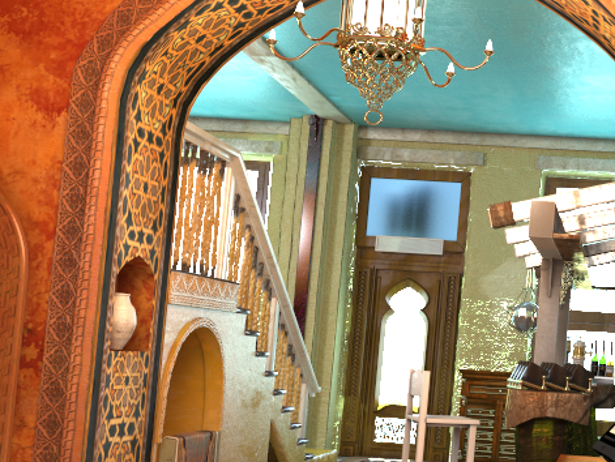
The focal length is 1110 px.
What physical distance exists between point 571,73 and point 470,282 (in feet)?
13.5

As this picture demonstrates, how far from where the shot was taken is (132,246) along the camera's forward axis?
8050mm

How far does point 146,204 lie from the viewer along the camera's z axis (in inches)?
324

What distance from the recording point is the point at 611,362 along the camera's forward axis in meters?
11.9

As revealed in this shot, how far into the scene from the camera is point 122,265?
312 inches

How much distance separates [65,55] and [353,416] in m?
8.40

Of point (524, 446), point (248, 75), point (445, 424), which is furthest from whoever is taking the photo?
point (248, 75)

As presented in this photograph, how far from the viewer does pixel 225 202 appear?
1003 centimetres

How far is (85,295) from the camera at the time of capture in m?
7.51

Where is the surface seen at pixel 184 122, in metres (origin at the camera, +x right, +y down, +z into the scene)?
(-0.89, -0.80, 8.77)

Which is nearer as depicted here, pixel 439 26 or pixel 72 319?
pixel 72 319

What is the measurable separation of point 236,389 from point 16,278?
10.0 feet

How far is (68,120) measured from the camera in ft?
25.4

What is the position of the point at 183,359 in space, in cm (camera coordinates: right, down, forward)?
(-101, 111, 993)

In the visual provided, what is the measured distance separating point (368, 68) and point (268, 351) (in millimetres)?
5714

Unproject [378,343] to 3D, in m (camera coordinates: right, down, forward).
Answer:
(0.97, 1.53, 15.20)

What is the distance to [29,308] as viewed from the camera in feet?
25.2

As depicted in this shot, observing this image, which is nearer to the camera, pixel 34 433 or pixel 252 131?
pixel 34 433

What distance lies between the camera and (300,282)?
48.2ft

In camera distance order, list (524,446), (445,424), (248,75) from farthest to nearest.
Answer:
(248,75) > (445,424) > (524,446)

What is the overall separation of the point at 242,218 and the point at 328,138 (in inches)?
182

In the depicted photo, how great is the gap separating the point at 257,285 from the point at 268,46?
2.41 meters

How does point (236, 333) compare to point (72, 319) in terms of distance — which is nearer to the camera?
point (72, 319)
